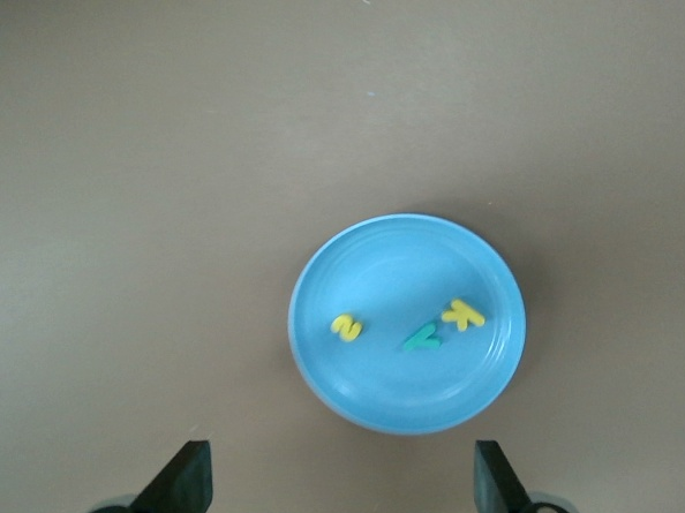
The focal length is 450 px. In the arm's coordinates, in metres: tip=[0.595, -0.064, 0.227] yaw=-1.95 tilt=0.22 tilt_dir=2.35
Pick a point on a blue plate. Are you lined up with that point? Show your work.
Blue plate: pixel (393, 271)
Going straight down, the gripper lands at: (384, 276)
Offset right in the picture ≈ 0.008 m
Offset up in the picture ≈ 0.004 m
Picture right, in the arm's axes = (cos(yaw), sin(yaw)) = (cos(-1.95), sin(-1.95)) = (-0.370, -0.929)
Picture up, in the arm's axes = (-sin(yaw), cos(yaw)) = (0.929, -0.370)
Move = offset right · picture right + offset up · picture up = 0.008 · (-0.370, -0.929) + 0.004 · (0.929, -0.370) = (0.001, -0.009) m
Target = tip + move = (0.595, -0.064) + (0.001, -0.009) = (0.596, -0.073) m
Length of the move = √(0.001² + (-0.009)²) = 0.009 m
Lined up (within 0.02 m)? 0.009 < 0.02, so yes
